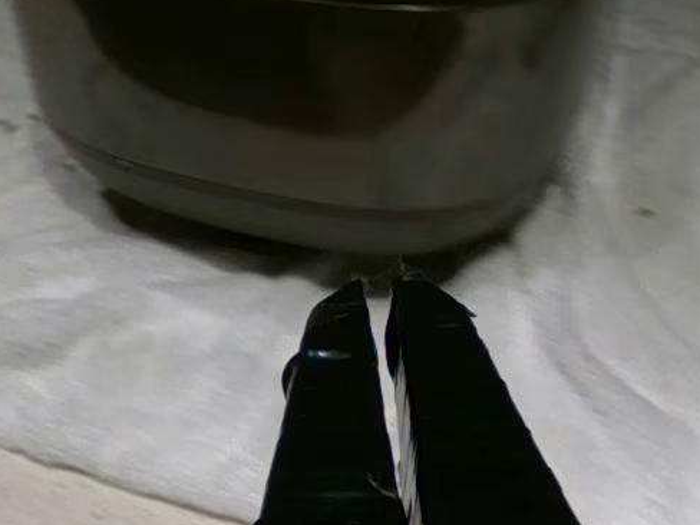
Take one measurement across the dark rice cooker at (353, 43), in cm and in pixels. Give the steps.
True span ≈ 22.0 cm
Endpoints: (22, 43), (573, 43)
Apparent span = 573 - 22 = 551 px
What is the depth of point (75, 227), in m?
0.450
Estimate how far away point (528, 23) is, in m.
0.317
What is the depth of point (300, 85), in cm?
33.1
